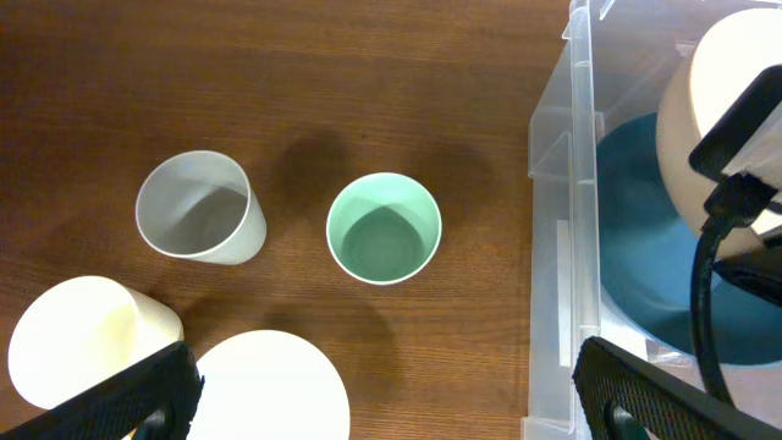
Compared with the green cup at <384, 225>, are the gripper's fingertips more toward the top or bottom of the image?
bottom
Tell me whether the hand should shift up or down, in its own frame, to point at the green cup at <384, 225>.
down
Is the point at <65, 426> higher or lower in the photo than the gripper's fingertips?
lower
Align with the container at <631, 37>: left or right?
right
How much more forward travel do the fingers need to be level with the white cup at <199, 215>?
about 231 mm
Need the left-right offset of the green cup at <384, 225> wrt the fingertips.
left by 7 mm
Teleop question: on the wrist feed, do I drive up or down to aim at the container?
up
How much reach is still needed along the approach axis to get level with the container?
about 250 mm
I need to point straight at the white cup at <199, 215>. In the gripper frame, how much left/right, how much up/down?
left by 162 mm; down by 71 mm
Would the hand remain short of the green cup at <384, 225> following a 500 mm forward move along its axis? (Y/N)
N
